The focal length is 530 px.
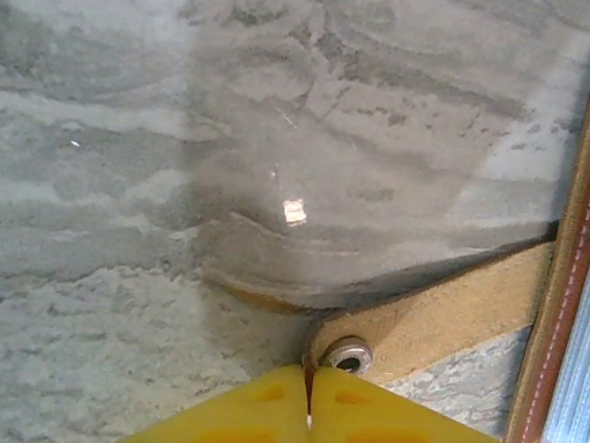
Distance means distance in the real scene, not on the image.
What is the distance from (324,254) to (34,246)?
42 millimetres

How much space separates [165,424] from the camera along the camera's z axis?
0.233ft

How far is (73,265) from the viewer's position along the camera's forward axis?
0.223 feet

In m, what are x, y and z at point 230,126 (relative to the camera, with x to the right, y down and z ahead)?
(-0.008, -0.012, 0.068)

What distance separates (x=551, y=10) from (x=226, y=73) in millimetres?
54

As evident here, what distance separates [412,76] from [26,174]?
5.3cm

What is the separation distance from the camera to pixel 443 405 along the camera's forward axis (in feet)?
0.394

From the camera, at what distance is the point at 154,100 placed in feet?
0.206

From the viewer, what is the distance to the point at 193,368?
0.084 m

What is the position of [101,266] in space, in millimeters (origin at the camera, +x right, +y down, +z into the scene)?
(-25, 6, 70)

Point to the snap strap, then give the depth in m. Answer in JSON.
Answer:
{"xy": [450, 314], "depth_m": 0.101}

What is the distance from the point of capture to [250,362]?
3.50 inches

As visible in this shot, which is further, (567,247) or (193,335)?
(567,247)

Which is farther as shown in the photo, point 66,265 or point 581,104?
point 581,104

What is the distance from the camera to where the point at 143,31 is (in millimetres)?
59

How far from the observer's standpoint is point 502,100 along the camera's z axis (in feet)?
0.282

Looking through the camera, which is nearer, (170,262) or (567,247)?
(170,262)

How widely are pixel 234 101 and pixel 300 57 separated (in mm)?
10
